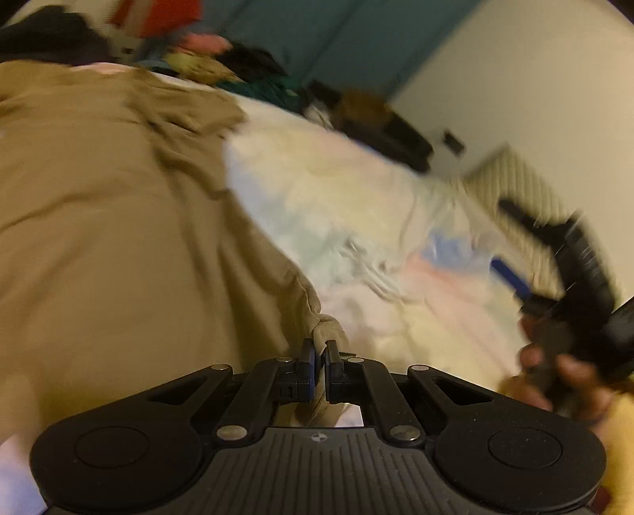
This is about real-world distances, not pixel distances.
I want to know how far the spot at <376, 75> is from the spot at <519, 150>. Answer in a sentence.
I get 41.3 inches.
I want to know how far the spot at <418, 270> is from the spot at <412, 266>. Answer in a sentence.
I get 0.6 inches.
I want to know how far the spot at <233, 349> is from the spot at <161, 294>. Answer in a sentence.
I get 3.0 inches.
The spot at <233, 349> is how far from the camera? Answer in a sentence.
I'd estimate 8.8 inches.
Need the closer of the spot at <376, 75> and the spot at <298, 182> to the camera. Tell me briefly.
Closer: the spot at <298, 182>
